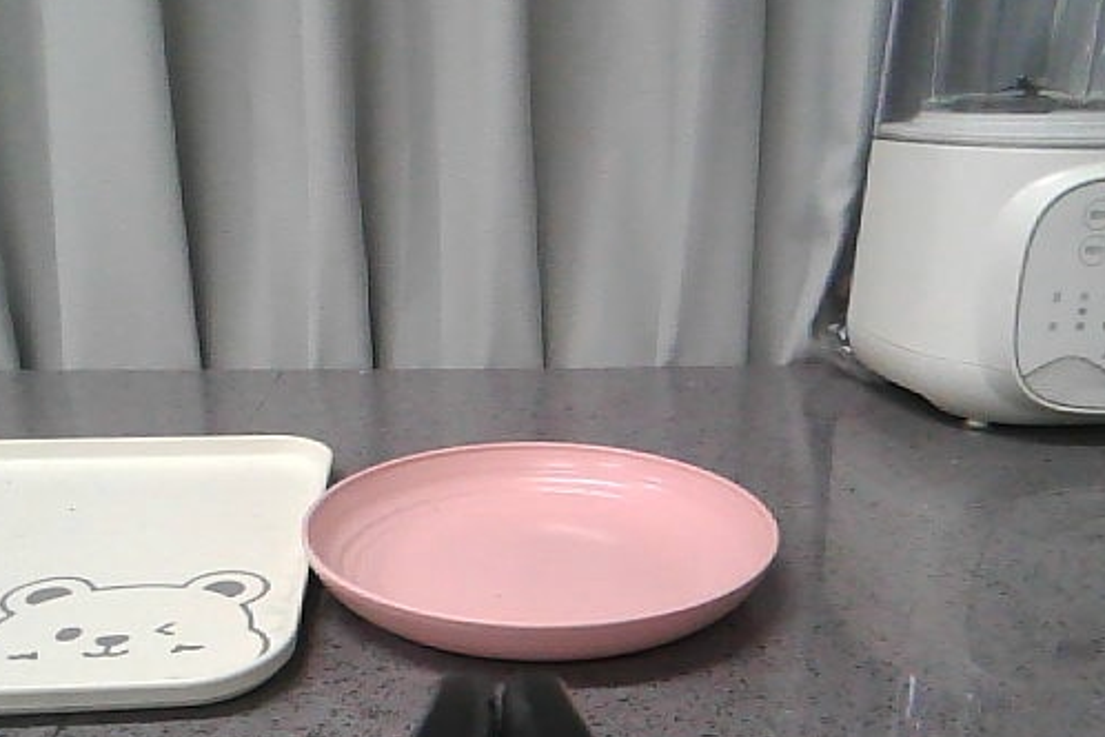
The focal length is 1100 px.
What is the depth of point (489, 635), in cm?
38.0
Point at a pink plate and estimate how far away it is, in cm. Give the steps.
Location: (524, 551)
Edges: (309, 551), (775, 551)
Span in pixels = 775 - 309 = 466 px
Actual span: about 18.7 cm
Distance = focal length * actual span / span in pixels = 1100 * 18.7 / 466 = 44.1 cm
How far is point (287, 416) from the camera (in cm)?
71.3
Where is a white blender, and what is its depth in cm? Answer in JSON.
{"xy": [1030, 283], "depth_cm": 61.0}
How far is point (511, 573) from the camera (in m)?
0.46
